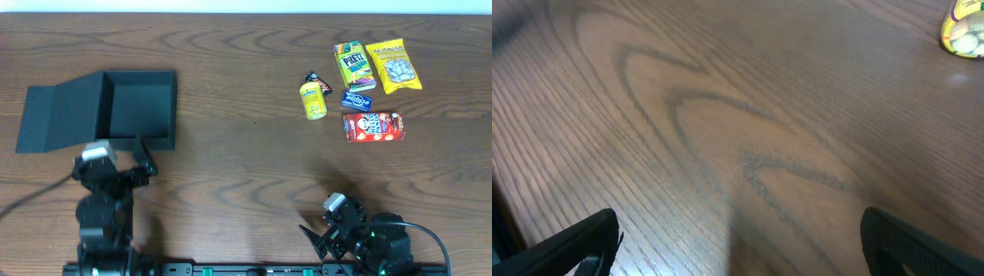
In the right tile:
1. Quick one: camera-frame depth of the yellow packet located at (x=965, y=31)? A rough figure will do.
around 22 cm
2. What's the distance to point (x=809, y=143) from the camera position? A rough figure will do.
around 20 cm
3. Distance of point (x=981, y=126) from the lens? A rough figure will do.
around 20 cm
